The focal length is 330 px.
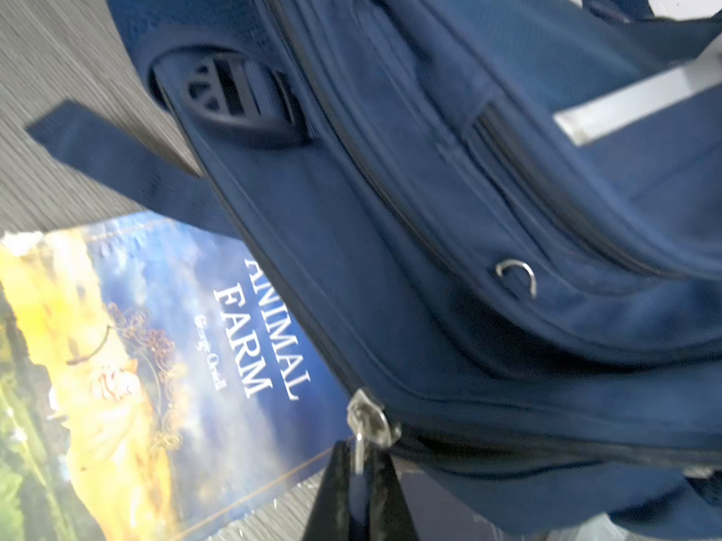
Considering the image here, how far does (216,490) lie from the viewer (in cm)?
16.7

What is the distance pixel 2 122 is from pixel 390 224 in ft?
0.65

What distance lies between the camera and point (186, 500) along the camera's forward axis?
16.2 cm

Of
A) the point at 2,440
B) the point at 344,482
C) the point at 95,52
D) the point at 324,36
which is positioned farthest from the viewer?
the point at 95,52

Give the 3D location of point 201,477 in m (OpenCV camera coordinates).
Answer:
(-0.081, 0.099, 0.166)

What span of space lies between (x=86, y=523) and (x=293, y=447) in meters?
0.10

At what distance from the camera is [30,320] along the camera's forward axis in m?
0.15

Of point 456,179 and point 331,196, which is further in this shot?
point 331,196

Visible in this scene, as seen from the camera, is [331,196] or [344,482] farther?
[331,196]

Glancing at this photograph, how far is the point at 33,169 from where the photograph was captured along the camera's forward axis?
160 millimetres

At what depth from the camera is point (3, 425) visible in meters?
0.14

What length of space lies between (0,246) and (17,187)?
0.090 feet

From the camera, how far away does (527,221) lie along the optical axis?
3.50 inches

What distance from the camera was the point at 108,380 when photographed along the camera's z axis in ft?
0.52

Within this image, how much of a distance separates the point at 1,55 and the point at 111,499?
0.694 feet

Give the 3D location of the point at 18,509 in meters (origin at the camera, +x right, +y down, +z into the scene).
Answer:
(-0.150, 0.098, 0.142)

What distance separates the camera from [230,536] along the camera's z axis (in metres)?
0.17

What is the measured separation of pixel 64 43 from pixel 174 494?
0.23 meters

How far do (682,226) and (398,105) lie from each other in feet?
0.28

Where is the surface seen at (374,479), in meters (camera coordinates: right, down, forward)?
(0.003, 0.045, 0.075)

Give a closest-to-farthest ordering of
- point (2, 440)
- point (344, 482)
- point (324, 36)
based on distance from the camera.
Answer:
1. point (344, 482)
2. point (324, 36)
3. point (2, 440)

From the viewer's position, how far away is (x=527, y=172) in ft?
0.28
